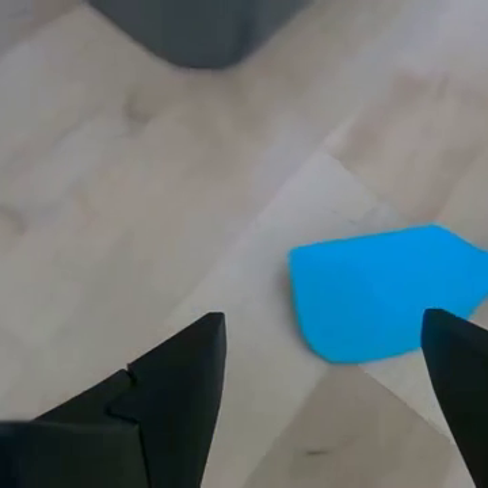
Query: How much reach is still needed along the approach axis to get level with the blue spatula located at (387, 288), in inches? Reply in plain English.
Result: The forward offset of the blue spatula located at (387, 288) from the gripper's fingertips along the tool axis is 1.0 inches.
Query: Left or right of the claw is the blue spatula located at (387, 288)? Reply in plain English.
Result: With respect to the fingers, the blue spatula located at (387, 288) is located on the right.
